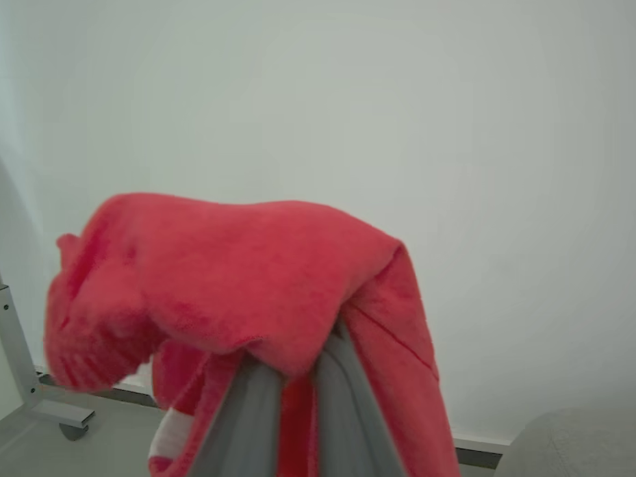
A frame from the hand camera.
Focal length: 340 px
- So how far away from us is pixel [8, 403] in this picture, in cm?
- 69.7 cm
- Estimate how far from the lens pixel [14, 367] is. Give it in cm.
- 70.7 cm
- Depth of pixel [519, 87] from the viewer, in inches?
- 20.0 in
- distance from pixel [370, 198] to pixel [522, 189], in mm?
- 236 mm
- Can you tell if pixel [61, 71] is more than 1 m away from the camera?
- No
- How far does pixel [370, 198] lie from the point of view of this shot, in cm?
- 59.8 cm
